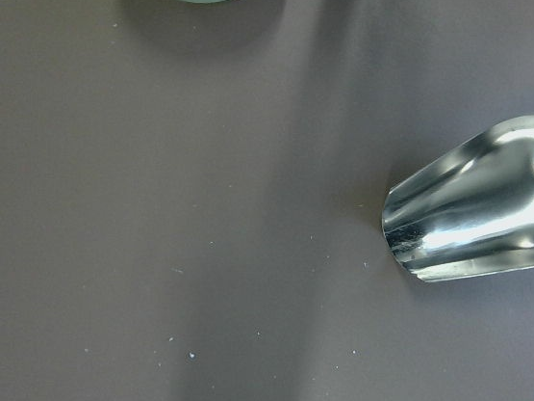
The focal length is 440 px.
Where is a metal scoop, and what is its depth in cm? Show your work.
Location: (521, 198)
Edge pixels: (489, 129), (513, 269)
Size in the image = √((513 - 489)² + (269 - 129)²) = 142 px
Real size ≈ 9.5 cm
Distance = focal length × real size / size in the image = 440 × 9.5 / 142 = 29.4 cm
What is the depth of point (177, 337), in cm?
32.5
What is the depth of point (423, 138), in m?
0.330
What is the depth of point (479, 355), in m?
0.313
